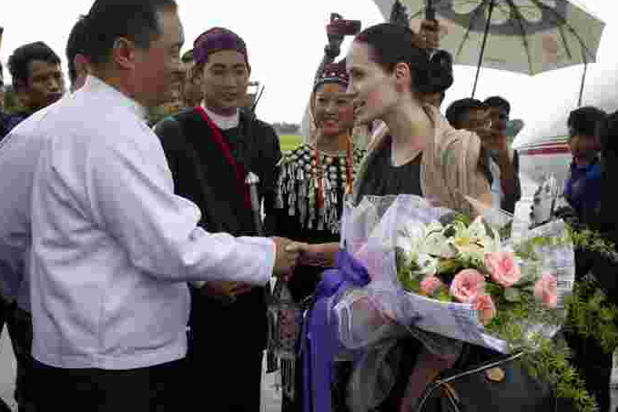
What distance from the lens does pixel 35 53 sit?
12.8 feet

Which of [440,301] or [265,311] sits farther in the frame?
[265,311]

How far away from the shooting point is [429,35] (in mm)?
4096

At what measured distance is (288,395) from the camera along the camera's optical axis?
302cm

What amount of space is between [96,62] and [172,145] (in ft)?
3.29

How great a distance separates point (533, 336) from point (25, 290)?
1753 mm

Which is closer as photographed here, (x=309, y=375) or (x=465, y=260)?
(x=465, y=260)

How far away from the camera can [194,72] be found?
3.38 m

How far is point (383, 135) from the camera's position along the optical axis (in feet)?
8.69

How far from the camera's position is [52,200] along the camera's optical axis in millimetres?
1865

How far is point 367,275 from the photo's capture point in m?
1.96

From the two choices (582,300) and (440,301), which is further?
(582,300)

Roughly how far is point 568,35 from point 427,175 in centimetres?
626

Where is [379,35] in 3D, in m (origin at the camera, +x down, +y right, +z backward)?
(-0.63, 0.26, -2.46)

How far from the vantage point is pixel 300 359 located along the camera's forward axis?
2703 mm

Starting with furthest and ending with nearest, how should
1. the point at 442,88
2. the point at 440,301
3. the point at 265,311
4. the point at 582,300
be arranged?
the point at 265,311
the point at 442,88
the point at 582,300
the point at 440,301

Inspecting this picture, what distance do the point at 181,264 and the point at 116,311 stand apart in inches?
9.0

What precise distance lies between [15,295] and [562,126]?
9.67 metres

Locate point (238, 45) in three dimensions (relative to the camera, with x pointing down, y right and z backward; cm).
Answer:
(-77, -33, -321)

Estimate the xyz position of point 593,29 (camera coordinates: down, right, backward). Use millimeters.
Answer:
(-2063, 3322, -7477)

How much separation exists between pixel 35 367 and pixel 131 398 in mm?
417

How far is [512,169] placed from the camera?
5076 millimetres

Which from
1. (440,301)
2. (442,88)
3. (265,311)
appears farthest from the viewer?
(265,311)
